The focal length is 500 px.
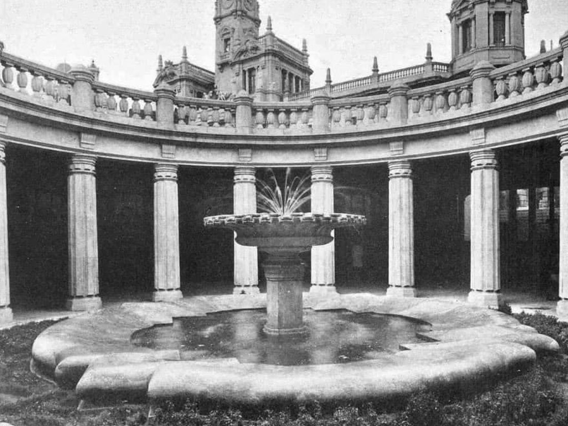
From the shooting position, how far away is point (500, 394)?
5.18 metres

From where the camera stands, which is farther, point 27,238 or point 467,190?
point 467,190

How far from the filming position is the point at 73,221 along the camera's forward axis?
12.2 metres

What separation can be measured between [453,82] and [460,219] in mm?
8009

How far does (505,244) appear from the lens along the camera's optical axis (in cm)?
1910

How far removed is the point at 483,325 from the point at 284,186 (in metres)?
10.5

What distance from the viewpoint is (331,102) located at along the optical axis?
14512 millimetres

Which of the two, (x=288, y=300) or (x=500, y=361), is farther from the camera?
(x=288, y=300)

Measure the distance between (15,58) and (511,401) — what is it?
440 inches

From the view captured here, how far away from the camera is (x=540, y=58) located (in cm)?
1107

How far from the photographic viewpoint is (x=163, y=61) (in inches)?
2482

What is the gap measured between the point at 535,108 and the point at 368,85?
96.3ft

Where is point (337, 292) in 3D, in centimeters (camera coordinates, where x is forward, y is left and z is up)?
(1592, -170, -252)

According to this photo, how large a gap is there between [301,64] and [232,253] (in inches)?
1600

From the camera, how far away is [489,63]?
40.1 feet

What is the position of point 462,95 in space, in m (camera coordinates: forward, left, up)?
(12.65, -4.53, 2.97)

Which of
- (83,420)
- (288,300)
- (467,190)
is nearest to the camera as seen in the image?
(83,420)

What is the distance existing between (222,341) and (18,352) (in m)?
3.10

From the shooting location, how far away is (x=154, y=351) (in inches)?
236

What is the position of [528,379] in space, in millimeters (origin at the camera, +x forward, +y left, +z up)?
(5670, -2777, -1888)

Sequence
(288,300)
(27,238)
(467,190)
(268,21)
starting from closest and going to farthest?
1. (288,300)
2. (27,238)
3. (467,190)
4. (268,21)

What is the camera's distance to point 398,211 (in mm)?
13656

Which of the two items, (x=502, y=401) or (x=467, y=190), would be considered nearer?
(x=502, y=401)
